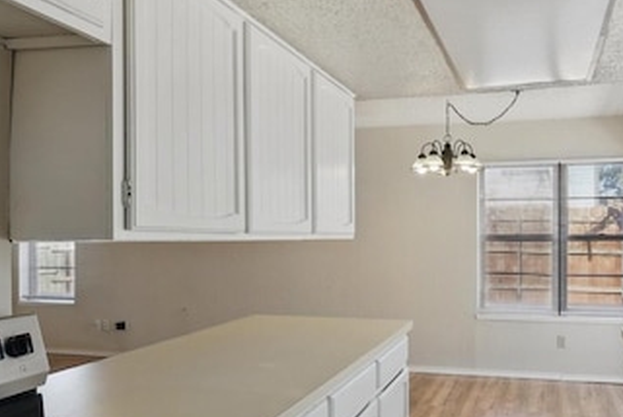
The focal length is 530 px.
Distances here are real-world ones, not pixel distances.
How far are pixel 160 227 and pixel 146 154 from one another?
21 cm

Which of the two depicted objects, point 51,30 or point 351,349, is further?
point 351,349

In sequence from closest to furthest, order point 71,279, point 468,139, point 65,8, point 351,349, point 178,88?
point 65,8 → point 178,88 → point 351,349 → point 468,139 → point 71,279

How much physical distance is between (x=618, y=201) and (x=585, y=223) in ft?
1.17

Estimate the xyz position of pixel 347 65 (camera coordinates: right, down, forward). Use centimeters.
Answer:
(20, -70, 264)

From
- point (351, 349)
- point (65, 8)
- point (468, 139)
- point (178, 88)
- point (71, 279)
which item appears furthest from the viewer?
point (71, 279)

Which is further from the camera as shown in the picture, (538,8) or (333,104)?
(333,104)

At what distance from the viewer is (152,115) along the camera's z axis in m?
1.61

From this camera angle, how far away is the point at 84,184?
1.50m

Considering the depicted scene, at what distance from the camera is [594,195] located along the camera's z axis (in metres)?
4.57

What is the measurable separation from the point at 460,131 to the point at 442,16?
10.8 feet

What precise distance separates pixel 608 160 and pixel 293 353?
3.80 m

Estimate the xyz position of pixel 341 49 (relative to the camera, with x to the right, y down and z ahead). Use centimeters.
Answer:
(16, -70, 241)

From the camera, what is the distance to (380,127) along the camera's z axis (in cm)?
533

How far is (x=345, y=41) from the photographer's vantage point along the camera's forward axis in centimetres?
230

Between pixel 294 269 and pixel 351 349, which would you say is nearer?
pixel 351 349

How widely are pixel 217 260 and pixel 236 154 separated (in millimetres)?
4071

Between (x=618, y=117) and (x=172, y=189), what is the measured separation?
4.31 meters

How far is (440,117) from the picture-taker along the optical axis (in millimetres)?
4849

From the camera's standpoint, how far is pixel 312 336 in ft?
8.15

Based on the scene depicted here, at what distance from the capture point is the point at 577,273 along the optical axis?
15.1ft

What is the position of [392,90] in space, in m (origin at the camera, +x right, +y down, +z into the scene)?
(0.49, -0.68, 3.06)

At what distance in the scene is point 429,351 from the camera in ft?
16.5
